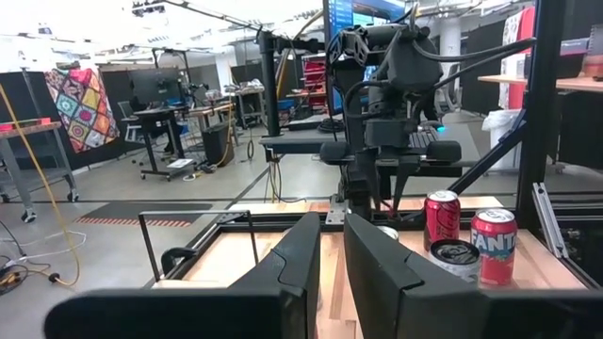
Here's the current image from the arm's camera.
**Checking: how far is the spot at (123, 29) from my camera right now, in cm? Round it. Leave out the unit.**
488

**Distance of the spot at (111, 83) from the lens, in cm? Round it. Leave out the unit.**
537

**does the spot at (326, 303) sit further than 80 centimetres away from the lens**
Nope

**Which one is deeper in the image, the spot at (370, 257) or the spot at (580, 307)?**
spot at (370, 257)

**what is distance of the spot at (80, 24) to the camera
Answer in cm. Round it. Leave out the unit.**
468

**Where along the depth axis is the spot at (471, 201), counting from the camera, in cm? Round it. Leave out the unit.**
80

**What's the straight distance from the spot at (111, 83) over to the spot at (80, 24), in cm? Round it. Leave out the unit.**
100

